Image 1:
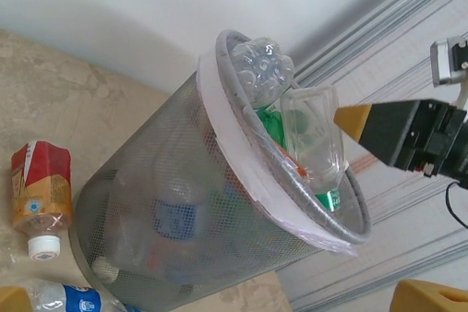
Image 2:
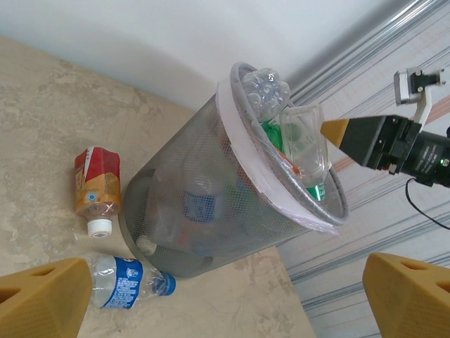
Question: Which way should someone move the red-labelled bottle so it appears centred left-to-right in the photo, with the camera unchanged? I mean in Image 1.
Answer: Right.

